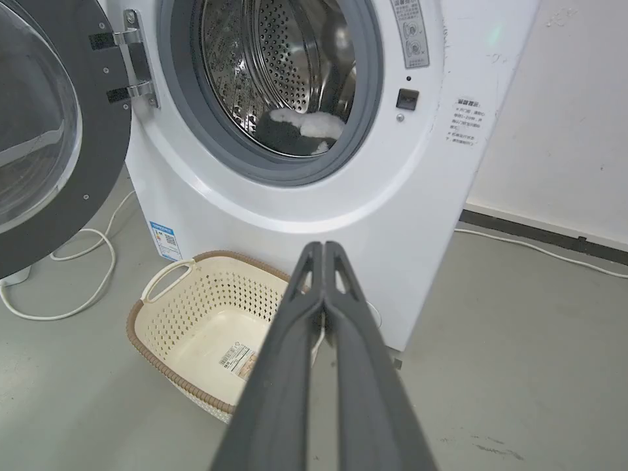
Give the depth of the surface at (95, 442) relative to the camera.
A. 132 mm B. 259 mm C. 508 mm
C
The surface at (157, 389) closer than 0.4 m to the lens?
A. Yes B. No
B
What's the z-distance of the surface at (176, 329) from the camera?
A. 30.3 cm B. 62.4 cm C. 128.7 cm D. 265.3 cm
B
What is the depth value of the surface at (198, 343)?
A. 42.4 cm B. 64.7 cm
B
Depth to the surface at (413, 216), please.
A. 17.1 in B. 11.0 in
A
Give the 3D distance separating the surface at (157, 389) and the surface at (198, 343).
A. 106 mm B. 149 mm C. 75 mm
A
